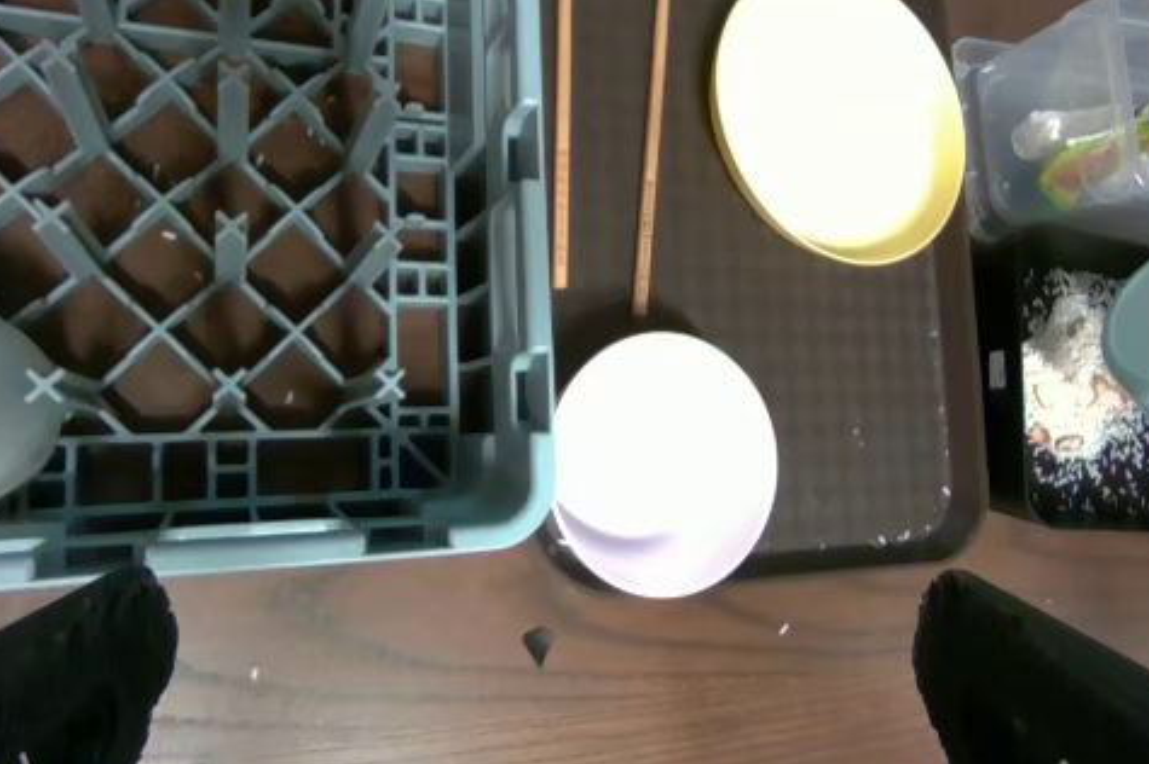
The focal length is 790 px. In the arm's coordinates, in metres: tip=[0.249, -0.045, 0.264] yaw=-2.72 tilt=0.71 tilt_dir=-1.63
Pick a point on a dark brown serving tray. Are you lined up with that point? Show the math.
Dark brown serving tray: pixel (852, 339)
Going straight down, the gripper lands at: (321, 517)
Offset right in the image: about 0.310 m
Offset up in the image: about 0.095 m
Image right, in the arm's axes = (cos(yaw), sin(yaw)) = (cos(-2.72), sin(-2.72)) = (-0.912, -0.409)
Image up, in the arm's axes = (-sin(yaw), cos(yaw)) = (0.409, -0.912)
Move = offset right * image right + offset up * image up = 0.310 * (-0.912, -0.409) + 0.095 * (0.409, -0.912) = (-0.244, -0.213) m
Goal = tip + move = (0.249, -0.045) + (-0.244, -0.213) = (0.005, -0.258) m
Length of the move = sqrt((-0.244)^2 + (-0.213)^2) = 0.324 m
Lined up (within 0.02 m)? 0.324 >= 0.02, so no
